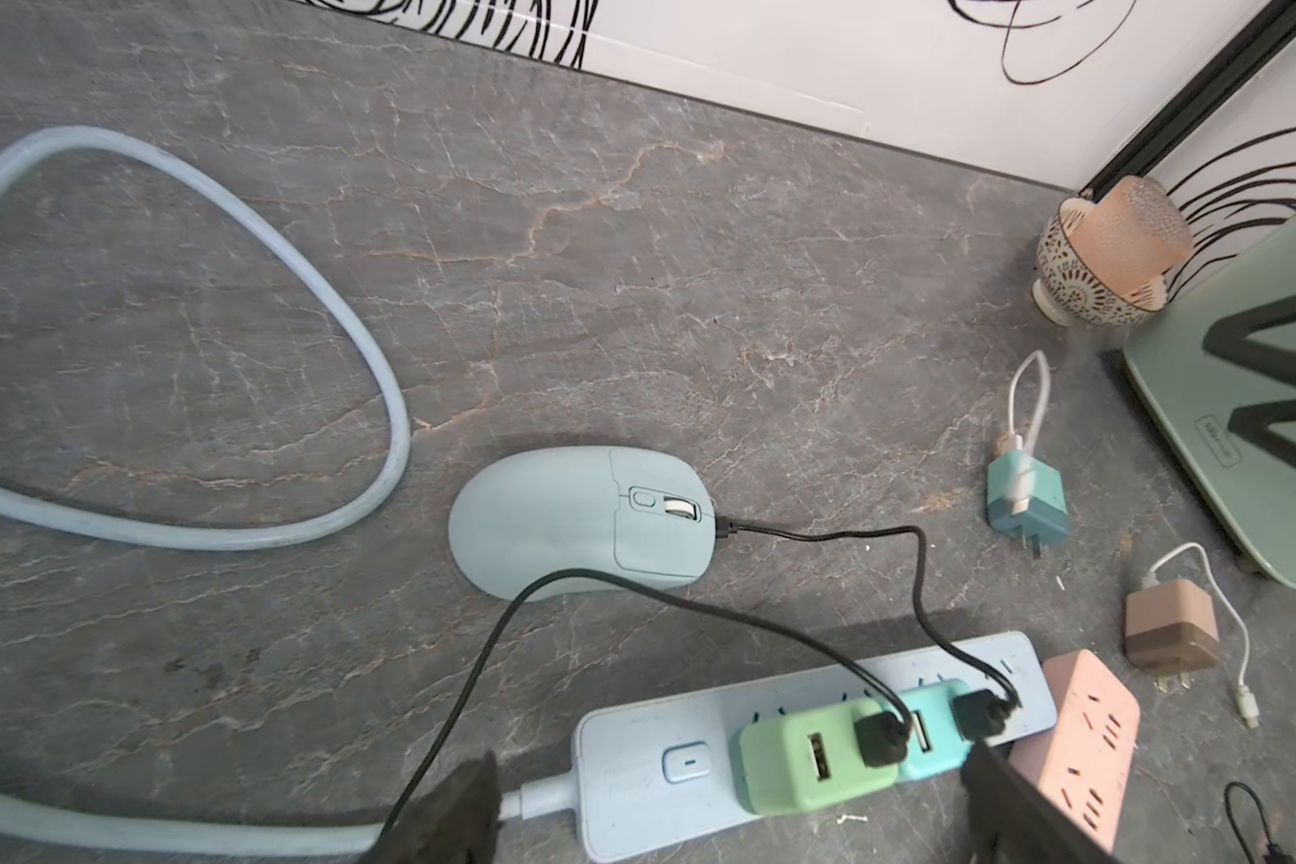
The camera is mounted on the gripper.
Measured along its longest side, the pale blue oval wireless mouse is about 0.110 m.
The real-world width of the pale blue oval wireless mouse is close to 0.047 m.
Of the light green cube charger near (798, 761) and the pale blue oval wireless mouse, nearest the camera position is the light green cube charger.
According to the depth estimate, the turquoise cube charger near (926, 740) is 0.190 m from the camera.
